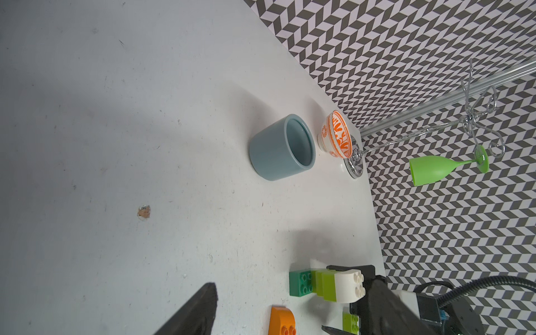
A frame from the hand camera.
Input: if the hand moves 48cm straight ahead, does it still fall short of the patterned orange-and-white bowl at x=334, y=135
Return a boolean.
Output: false
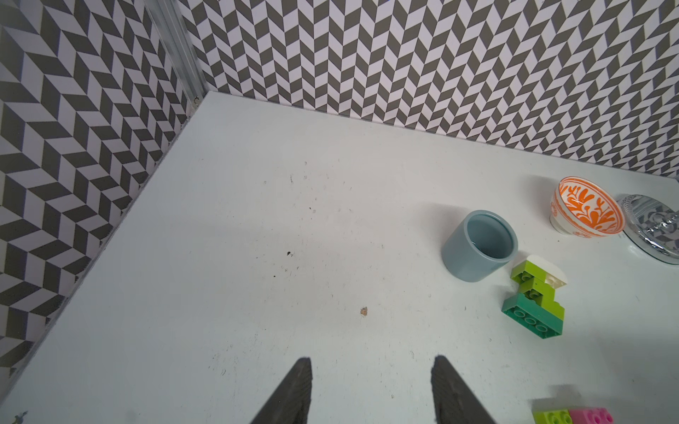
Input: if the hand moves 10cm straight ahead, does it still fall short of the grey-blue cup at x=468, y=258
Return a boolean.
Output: true
